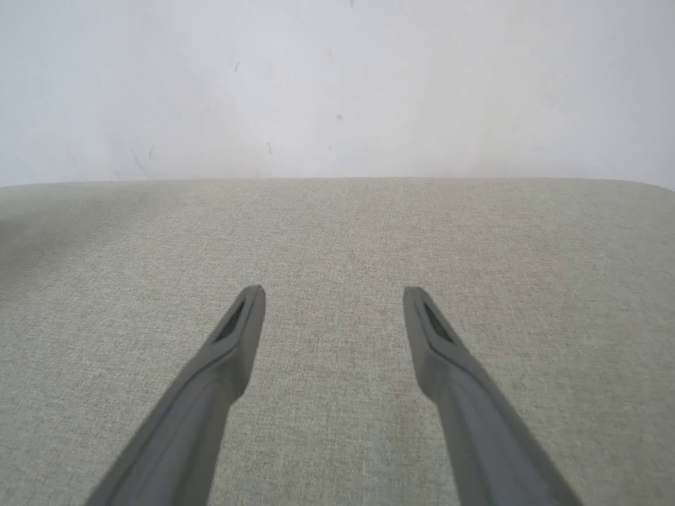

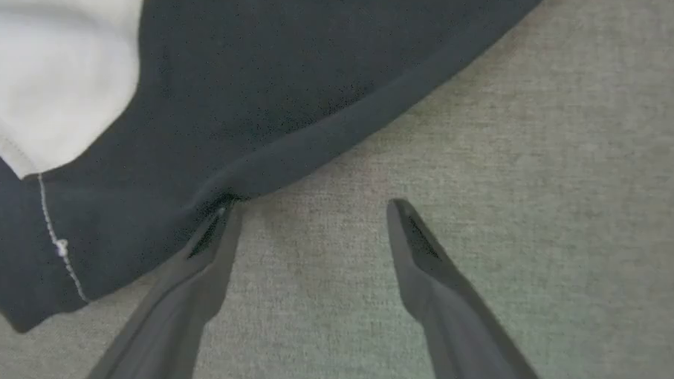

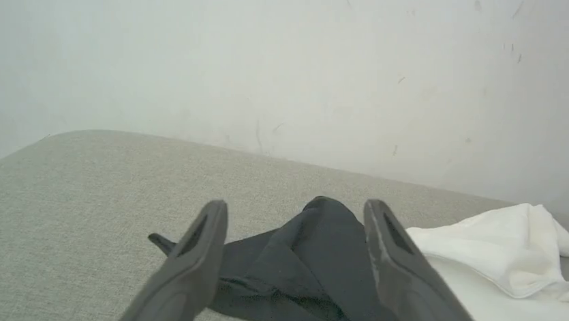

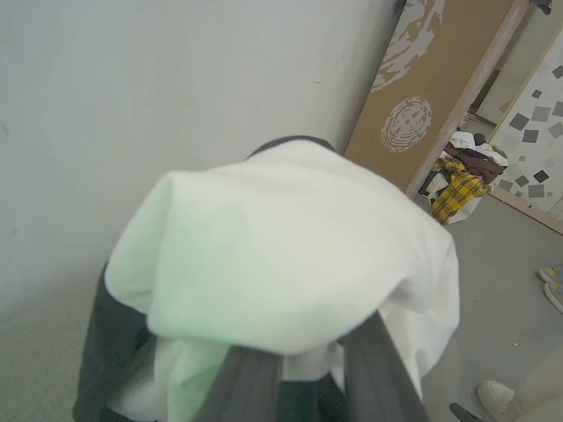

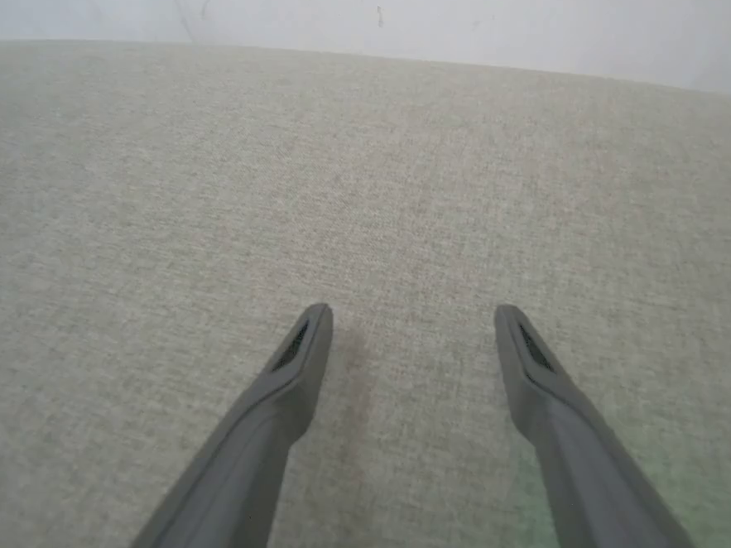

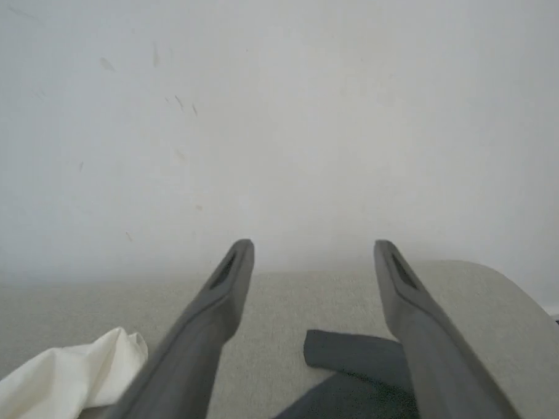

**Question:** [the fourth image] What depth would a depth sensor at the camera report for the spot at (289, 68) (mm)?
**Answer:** The spot at (289, 68) sits about 670 mm away.

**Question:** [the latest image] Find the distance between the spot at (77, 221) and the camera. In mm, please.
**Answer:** Looks like 517 mm.

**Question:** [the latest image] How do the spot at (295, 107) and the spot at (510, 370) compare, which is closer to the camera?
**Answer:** The spot at (510, 370) is closer to the camera.

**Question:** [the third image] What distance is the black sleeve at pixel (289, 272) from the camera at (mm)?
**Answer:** Around 234 mm.

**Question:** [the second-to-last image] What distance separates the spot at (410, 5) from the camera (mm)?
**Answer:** Looks like 425 mm.

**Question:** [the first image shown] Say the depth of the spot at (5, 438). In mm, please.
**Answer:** The camera is 177 mm from the spot at (5, 438).

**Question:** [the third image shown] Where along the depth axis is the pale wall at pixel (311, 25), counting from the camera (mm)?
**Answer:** Its depth is about 552 mm.

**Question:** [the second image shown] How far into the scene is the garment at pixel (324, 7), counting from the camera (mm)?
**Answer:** Looks like 106 mm.

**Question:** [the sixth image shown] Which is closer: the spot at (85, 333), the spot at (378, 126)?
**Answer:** Looks like the spot at (85, 333).

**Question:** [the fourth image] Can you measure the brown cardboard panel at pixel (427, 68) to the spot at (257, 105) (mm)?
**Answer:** 548 mm

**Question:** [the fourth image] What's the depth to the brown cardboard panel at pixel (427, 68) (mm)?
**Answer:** Somewhere near 862 mm.

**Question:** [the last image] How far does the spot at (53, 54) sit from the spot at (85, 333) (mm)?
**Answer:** 332 mm

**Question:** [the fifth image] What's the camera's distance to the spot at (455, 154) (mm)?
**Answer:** 171 mm.

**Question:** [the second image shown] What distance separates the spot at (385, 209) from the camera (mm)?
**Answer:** I'd say 112 mm.

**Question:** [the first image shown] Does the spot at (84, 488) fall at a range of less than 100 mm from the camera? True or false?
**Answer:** False

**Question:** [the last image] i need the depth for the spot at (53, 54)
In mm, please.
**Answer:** Maybe 390 mm.

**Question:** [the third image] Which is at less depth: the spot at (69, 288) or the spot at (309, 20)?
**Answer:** The spot at (69, 288) is in front.

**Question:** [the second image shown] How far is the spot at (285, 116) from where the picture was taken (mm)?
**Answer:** Looks like 108 mm.

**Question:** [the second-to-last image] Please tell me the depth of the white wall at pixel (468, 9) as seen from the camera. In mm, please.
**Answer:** Depth: 405 mm.

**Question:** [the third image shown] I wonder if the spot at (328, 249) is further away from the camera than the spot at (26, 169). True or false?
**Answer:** False

